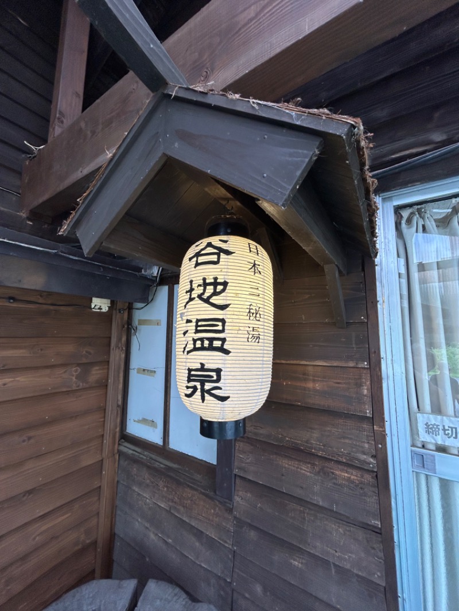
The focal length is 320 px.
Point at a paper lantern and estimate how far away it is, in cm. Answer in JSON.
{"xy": [224, 329], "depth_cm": 92.1}
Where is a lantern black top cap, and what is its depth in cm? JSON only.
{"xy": [227, 226], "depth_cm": 101.2}
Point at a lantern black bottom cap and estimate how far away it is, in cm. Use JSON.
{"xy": [222, 429], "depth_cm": 99.7}
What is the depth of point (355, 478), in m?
1.166
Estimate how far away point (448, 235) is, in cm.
111.1
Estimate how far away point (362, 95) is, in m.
1.088
